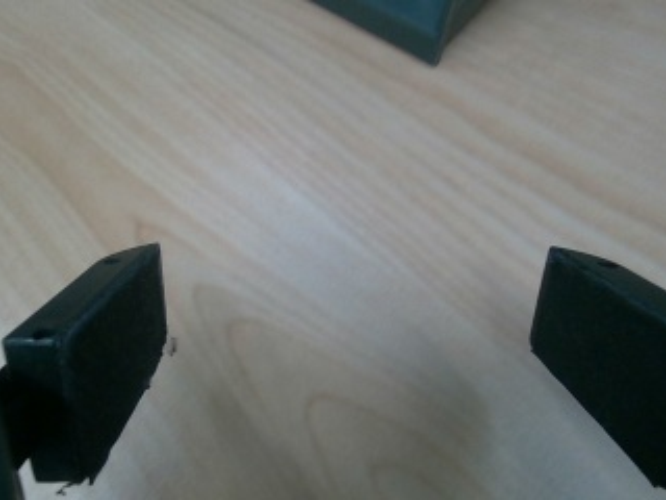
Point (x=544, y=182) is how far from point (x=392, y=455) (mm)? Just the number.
102
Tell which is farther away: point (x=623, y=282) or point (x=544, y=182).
point (x=544, y=182)
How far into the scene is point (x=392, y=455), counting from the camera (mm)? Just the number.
107
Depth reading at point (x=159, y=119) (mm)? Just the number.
163
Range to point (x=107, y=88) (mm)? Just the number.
172
